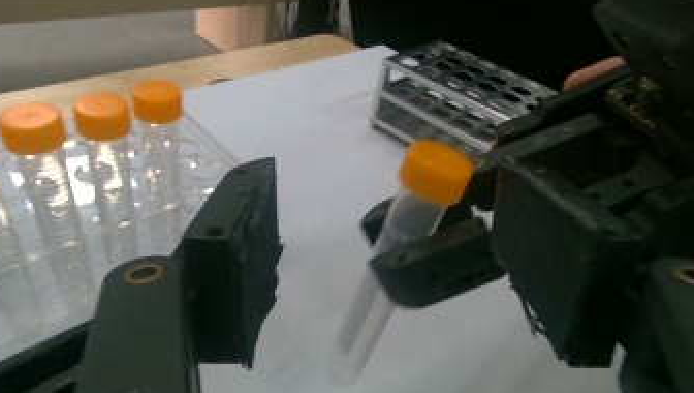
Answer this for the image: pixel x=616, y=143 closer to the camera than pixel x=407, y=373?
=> Yes
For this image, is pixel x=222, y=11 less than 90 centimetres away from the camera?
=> No
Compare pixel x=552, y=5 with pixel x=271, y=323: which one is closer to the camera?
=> Pixel x=271, y=323
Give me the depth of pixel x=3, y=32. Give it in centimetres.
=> 189.0 centimetres
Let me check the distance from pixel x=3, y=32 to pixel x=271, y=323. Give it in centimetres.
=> 233.1 centimetres
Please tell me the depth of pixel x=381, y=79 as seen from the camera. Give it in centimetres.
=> 41.6 centimetres
